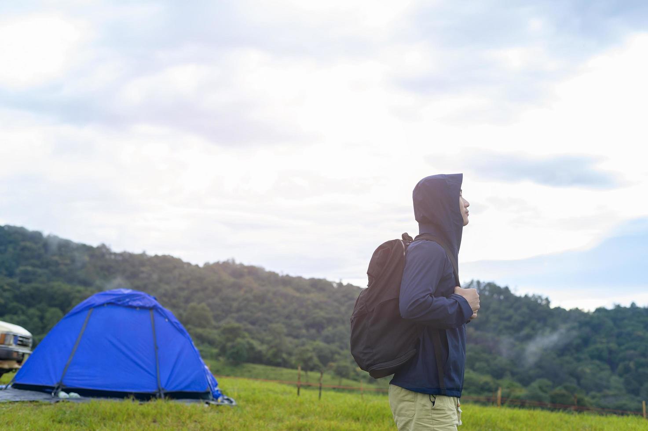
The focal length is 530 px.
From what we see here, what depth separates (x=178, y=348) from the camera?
364 inches

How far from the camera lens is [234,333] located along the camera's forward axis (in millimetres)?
37875

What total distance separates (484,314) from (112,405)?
154 ft

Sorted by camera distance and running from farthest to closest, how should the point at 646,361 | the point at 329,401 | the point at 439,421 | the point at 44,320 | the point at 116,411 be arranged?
the point at 646,361 > the point at 44,320 > the point at 329,401 > the point at 116,411 > the point at 439,421

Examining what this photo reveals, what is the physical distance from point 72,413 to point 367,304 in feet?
18.4

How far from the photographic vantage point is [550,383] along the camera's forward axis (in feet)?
113

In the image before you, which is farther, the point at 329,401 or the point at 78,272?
the point at 78,272

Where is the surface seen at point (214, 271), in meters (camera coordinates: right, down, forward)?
(-12.24, 6.22, 58.84)

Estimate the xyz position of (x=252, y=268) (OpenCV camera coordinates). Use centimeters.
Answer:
(-863, 638, 6334)

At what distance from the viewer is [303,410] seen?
26.8 feet

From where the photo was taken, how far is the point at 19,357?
996 cm

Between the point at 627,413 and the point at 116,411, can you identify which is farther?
the point at 627,413

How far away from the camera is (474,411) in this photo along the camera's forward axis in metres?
8.53

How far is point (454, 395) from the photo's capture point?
2834 mm

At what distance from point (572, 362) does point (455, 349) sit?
137 ft

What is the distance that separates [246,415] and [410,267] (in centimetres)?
563

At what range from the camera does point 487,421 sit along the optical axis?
7.81m

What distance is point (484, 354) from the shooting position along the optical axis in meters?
41.4

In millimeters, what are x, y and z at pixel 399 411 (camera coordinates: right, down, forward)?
(411, 1072, 2873)

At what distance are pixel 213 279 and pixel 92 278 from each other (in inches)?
468

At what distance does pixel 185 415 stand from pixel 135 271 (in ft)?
155

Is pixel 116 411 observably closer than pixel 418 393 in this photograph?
No

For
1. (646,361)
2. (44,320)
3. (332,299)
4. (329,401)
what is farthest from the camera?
(332,299)
